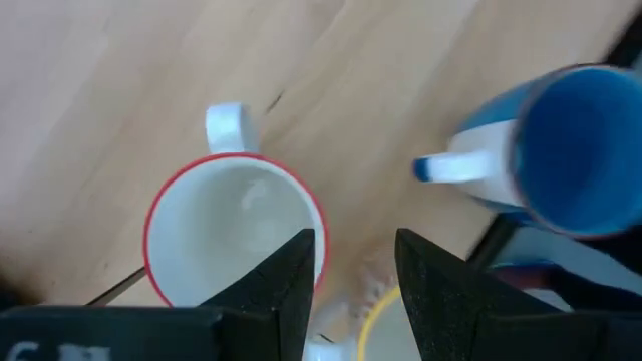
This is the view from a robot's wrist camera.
estimated 3D distance, point [337, 68] to the red-rimmed white ceramic mug at [233, 233] = 15.3 centimeters
closest to lens, point [105, 148] or point [488, 153] = point [488, 153]
nearer item, point [595, 72] vs point [262, 101] = point [595, 72]
depth to the red-rimmed white ceramic mug at [233, 233] = 25.5 centimeters
depth to point [211, 53] = 28.8 centimeters
